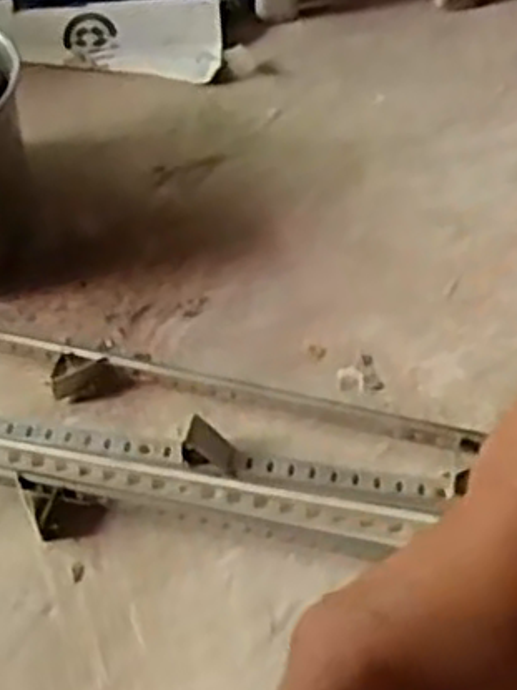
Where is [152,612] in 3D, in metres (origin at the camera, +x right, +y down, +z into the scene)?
(-0.058, 0.145, 0.595)

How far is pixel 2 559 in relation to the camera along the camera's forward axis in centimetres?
60.9

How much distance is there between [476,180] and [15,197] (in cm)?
34.4

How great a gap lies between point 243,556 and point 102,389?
0.147 metres

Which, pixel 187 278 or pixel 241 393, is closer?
pixel 241 393

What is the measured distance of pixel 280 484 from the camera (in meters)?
0.645

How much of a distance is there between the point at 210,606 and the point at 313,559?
62 mm

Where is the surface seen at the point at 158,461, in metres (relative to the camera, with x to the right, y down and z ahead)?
(-0.059, 0.069, 0.651)

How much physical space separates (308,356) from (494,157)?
0.864ft

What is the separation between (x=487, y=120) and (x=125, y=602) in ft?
1.666

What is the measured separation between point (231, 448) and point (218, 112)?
355 millimetres

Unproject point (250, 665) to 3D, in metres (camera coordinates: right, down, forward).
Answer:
(-0.005, 0.166, 0.571)

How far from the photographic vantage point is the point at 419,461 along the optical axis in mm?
656

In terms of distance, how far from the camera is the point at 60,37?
0.956 meters

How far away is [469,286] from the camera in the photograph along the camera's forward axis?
765 millimetres

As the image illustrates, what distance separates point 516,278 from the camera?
76.6cm

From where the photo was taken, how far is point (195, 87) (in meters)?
0.916

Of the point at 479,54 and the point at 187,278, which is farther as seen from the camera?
the point at 479,54

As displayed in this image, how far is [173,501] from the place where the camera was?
622mm

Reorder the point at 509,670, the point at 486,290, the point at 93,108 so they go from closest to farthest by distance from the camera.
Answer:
the point at 509,670 < the point at 486,290 < the point at 93,108

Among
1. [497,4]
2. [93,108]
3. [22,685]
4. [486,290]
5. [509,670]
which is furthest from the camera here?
[497,4]

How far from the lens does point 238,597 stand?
60.4 cm

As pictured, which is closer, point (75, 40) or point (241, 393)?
point (241, 393)
